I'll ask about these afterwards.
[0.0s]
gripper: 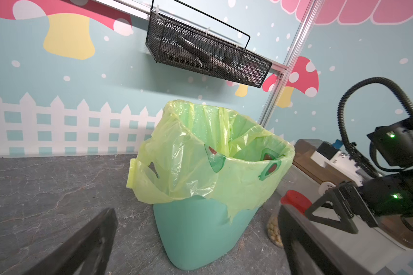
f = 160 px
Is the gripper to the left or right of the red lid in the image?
left
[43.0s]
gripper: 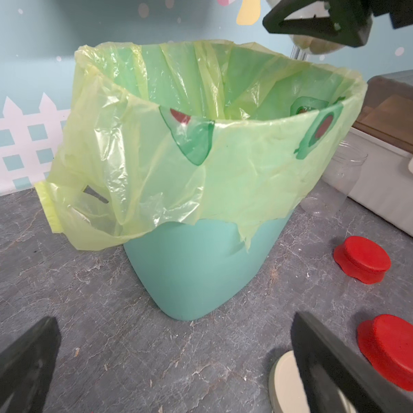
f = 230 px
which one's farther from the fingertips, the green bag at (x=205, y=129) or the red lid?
red lid
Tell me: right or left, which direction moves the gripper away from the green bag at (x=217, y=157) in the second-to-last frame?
left
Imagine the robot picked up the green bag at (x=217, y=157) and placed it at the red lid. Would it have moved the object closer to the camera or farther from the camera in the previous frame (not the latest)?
farther
